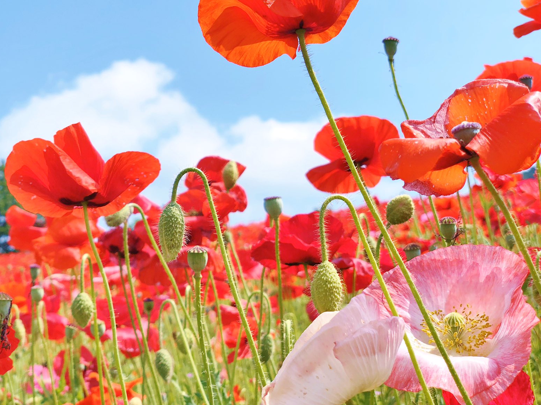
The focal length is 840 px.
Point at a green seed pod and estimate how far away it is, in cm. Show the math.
Location: (171, 231)
Edges: (168, 262), (173, 202)
Span in pixels = sqrt((173 - 168)**2 + (262 - 202)**2) = 60 px
Real span ~ 2.3 cm
Distance from the camera = focal length * real span / span in pixels = 840 * 2.3 / 60 = 32.2 cm
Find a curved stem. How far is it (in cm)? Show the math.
Location: (226, 265)
Edges: (191, 167), (266, 383)
Span in pixels = sqrt((266 - 191)**2 + (383 - 167)**2) = 229 px
Real span ~ 7.6 cm
Distance from the camera = focal length * real span / span in pixels = 840 * 7.6 / 229 = 27.9 cm
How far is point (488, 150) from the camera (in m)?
0.261
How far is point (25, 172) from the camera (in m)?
0.374
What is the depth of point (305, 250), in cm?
43.8
